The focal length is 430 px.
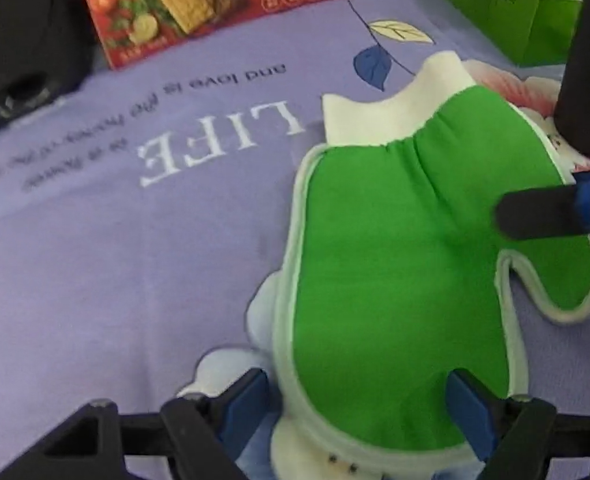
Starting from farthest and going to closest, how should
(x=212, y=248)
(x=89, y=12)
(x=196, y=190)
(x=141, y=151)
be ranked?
(x=89, y=12) > (x=141, y=151) > (x=196, y=190) > (x=212, y=248)

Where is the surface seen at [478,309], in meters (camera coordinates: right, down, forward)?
(0.075, 0.028, 0.163)

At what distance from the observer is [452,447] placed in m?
0.134

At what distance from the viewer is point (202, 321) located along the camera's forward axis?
185 millimetres

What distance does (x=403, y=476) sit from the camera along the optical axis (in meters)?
0.135

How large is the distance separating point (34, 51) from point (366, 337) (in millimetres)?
335

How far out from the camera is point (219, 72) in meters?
0.297

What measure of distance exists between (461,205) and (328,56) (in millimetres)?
175

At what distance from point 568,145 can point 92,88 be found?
0.360 meters

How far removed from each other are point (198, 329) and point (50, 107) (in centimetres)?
26.4

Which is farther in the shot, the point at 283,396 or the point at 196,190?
the point at 196,190

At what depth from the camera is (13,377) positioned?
6.97 inches

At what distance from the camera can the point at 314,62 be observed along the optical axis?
0.294m

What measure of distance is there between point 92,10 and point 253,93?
16.3cm

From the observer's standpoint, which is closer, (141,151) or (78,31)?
(141,151)

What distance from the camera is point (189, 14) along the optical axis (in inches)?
12.67

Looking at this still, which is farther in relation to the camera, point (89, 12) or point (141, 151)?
point (89, 12)

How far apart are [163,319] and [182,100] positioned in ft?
0.532

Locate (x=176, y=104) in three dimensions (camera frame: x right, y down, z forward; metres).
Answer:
(-0.084, -0.093, 0.280)

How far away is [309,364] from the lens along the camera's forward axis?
0.155 metres

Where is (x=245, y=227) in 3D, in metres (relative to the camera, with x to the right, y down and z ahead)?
(-0.025, -0.006, 0.213)

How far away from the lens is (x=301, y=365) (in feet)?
0.511

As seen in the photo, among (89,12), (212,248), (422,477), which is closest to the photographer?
(422,477)
